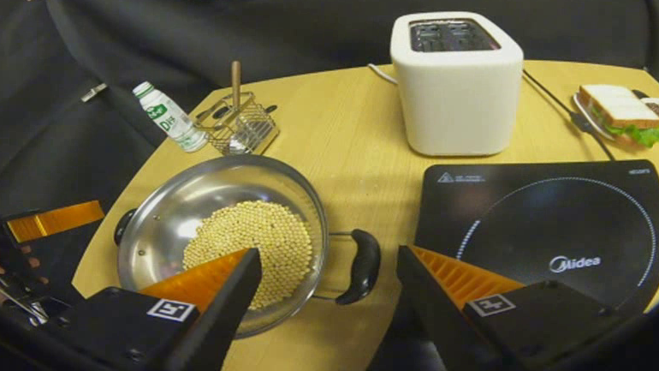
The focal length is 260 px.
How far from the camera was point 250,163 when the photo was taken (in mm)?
314

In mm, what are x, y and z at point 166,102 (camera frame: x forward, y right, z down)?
(426, -337, -187)

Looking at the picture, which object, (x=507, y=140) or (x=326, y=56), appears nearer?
(x=507, y=140)

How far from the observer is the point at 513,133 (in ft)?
0.929

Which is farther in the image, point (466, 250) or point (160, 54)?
point (160, 54)

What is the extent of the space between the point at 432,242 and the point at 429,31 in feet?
0.941

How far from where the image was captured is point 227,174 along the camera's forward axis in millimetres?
332

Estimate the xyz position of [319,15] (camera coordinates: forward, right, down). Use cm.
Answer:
(50.8, -2.3, -47.4)

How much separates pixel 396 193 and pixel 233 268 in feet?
0.792

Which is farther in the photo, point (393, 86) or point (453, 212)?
point (393, 86)

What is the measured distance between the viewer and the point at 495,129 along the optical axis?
23.9 centimetres

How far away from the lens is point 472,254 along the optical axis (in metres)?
0.172

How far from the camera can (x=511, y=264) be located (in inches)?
5.90

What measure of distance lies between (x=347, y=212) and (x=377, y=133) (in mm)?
161

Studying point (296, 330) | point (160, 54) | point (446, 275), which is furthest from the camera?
point (160, 54)

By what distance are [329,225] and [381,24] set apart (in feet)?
1.787

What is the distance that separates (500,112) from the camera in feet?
0.709

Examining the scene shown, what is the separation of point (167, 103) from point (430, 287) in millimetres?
557

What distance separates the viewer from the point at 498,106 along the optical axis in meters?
0.209

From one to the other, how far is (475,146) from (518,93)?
0.314 feet

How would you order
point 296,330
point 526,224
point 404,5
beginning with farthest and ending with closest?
point 404,5 > point 296,330 > point 526,224

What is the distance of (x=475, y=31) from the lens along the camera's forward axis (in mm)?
219

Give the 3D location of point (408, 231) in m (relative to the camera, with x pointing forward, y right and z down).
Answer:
(0.277, 0.088, 0.060)
